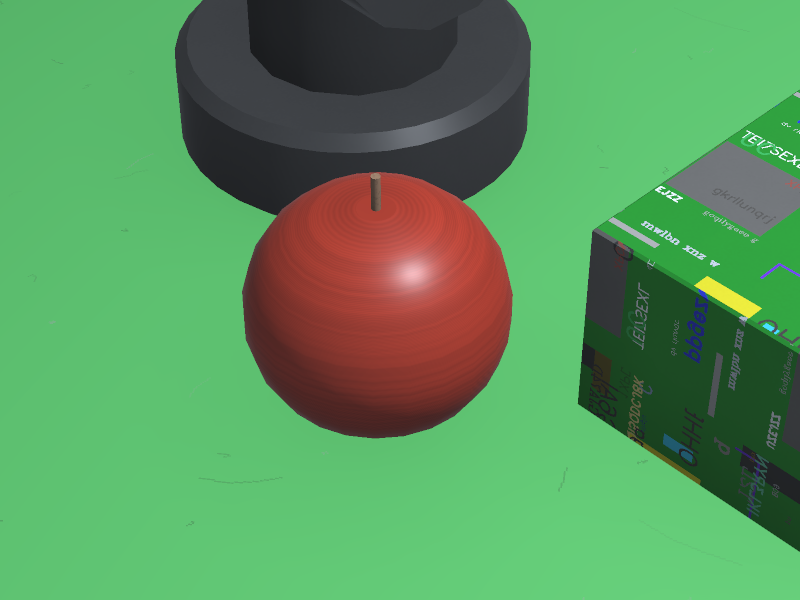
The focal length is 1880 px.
<question>What's the camera depth reading for the spot at pixel (526, 119)? A rough figure will do.</question>
<answer>Approximately 59 centimeters.</answer>
<question>Compute the depth of the spot at pixel (222, 240) in camera coordinates. A rough figure will do.</question>
<answer>Approximately 56 centimeters.</answer>
<question>which is deeper the spot at pixel (236, 27) or the spot at pixel (415, 184)</question>
<answer>The spot at pixel (236, 27).</answer>
<question>Do you think the spot at pixel (424, 402) or the spot at pixel (588, 222) is closer to the camera?</question>
<answer>The spot at pixel (424, 402).</answer>
